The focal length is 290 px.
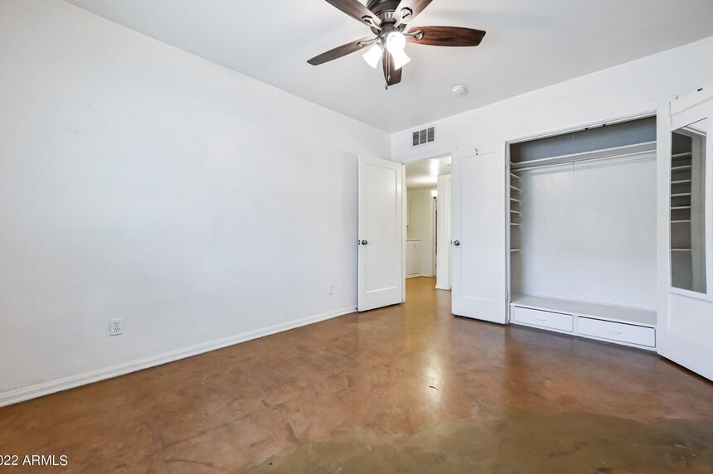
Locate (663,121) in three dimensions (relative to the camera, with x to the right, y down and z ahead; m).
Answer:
(2.69, -1.01, 2.62)

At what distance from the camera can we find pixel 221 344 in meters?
2.85

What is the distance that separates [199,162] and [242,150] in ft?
1.51

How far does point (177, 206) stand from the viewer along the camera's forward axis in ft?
8.49

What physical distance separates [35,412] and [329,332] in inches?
88.3

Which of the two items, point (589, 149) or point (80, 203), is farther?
point (589, 149)

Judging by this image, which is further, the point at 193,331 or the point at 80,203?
the point at 193,331

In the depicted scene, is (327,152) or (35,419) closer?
(35,419)

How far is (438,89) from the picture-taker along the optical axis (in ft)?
10.9

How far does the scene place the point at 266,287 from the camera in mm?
3199

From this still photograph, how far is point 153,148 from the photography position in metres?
2.47

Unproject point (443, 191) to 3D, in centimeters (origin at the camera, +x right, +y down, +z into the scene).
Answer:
(181, -95, 616)

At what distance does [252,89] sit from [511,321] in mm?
3970

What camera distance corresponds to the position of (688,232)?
2.47m

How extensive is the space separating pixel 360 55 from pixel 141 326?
9.80ft

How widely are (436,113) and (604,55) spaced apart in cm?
172

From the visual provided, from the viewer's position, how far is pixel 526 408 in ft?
6.02

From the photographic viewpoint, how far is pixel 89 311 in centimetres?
217

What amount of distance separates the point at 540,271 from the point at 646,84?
225cm

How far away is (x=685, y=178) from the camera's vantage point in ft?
8.13

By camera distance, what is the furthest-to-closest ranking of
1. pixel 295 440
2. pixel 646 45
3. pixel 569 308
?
pixel 569 308 > pixel 646 45 > pixel 295 440

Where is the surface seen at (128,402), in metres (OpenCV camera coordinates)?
(-1.50, 1.09, 1.91)

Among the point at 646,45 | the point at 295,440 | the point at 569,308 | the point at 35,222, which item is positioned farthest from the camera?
the point at 569,308
